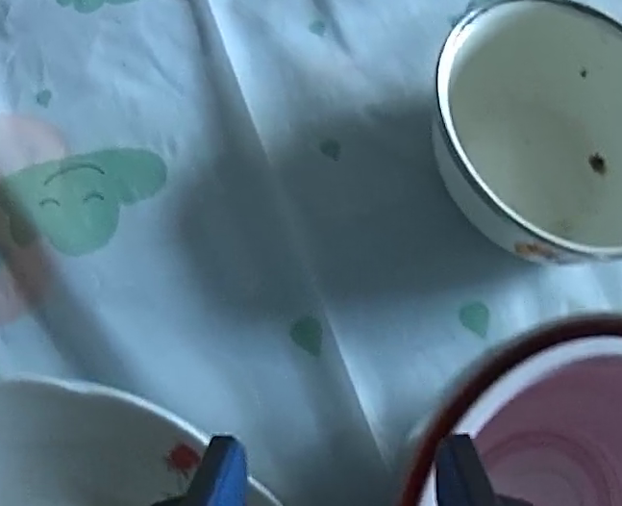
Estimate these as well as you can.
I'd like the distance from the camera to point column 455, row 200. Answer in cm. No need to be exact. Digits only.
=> 21
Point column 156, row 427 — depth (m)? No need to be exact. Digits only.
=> 0.16
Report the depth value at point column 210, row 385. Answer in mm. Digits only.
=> 200
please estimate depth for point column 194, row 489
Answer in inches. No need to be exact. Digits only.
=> 4
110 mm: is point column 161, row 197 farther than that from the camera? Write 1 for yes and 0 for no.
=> 1
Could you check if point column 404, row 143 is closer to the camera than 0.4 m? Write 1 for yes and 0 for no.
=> 1
